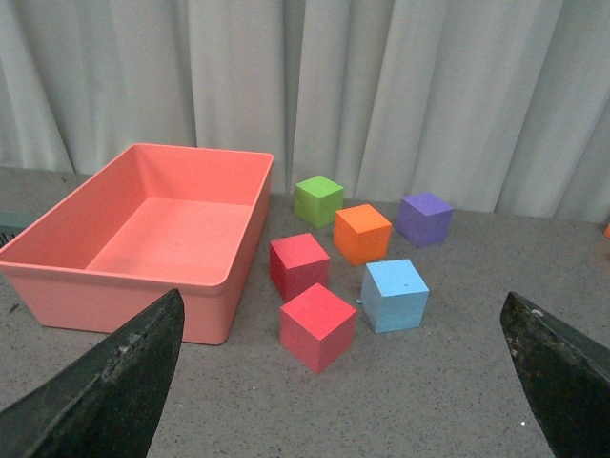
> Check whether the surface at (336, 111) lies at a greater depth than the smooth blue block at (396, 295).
yes
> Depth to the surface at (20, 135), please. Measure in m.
about 0.726 metres
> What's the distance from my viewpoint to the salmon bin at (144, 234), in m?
about 0.595 metres
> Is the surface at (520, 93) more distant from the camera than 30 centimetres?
yes
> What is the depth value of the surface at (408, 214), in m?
about 0.612 metres
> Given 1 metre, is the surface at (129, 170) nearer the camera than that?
yes
